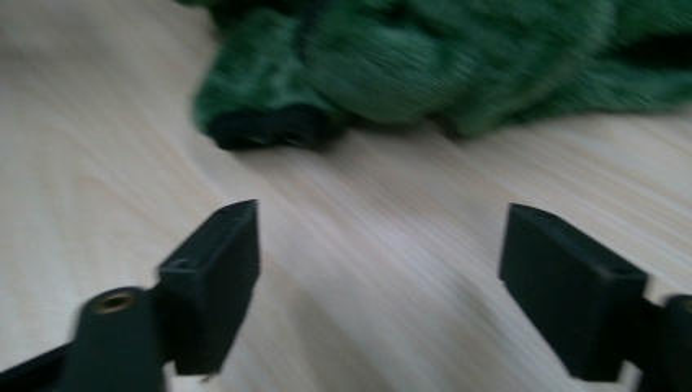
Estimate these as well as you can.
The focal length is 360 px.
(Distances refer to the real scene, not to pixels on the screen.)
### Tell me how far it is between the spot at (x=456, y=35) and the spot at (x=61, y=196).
About 16.7cm.

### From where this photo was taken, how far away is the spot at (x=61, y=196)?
About 14.6cm.

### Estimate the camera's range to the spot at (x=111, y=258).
About 12.9cm.

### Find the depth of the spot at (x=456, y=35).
About 11.8cm.

